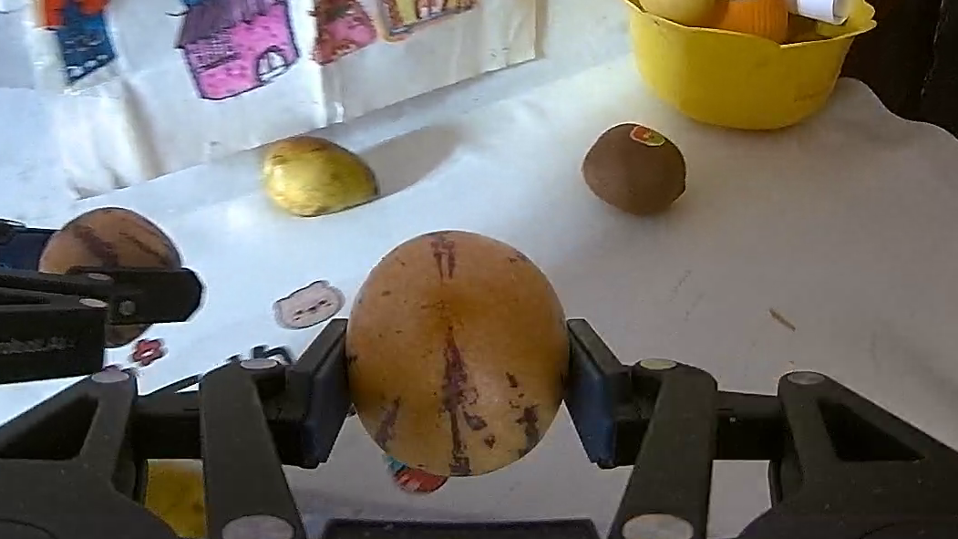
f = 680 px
- Measured horizontally, which side edge of the photo is a shorter distance from the yellow fruit near <312, 175>: left or right?
= left
- Suppose the picture is spun 180°: on which side of the pale round fruit near <458, 332> does the yellow fruit near <312, 175> land, right or left?
= right
- If the pale round fruit near <458, 332> were picked up and set down right beside the yellow fruit near <312, 175>, would it have moved mostly away from the camera or toward the camera?
= away from the camera
- Suppose a sound pulse were emitted from the camera. Which would it hit later, the pale round fruit near <458, 332> or the yellow fruit near <312, 175>?
= the yellow fruit
